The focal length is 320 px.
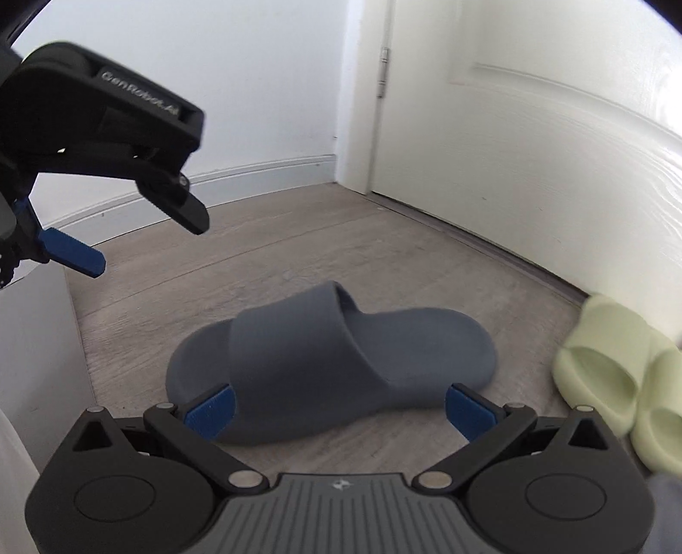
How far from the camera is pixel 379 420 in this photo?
0.719 ft

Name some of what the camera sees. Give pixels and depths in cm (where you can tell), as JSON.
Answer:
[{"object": "green slides", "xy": [620, 372]}, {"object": "wood-grain floor", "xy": [307, 252], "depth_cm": 43.2}, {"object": "grey slide sandal", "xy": [328, 363], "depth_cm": 18.2}, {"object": "white door", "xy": [534, 148], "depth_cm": 39.5}]

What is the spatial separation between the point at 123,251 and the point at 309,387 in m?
0.393

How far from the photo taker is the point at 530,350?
298mm

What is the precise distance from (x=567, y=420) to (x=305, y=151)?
0.680m

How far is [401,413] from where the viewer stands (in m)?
0.225

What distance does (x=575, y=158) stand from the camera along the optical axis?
0.350 metres

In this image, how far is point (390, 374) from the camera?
0.217m

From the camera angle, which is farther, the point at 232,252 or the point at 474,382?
the point at 232,252

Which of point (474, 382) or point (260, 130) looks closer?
point (474, 382)

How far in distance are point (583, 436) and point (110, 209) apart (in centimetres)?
58.6

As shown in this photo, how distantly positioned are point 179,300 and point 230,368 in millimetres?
182

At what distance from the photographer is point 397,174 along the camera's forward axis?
23.75 inches

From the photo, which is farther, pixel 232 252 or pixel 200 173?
pixel 200 173

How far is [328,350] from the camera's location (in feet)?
0.597

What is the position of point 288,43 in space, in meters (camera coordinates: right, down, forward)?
(-0.101, -0.455, 0.496)

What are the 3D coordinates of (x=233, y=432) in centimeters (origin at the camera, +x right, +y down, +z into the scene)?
(-7.0, 9.9, 18.2)

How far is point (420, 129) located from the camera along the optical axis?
20.95 inches
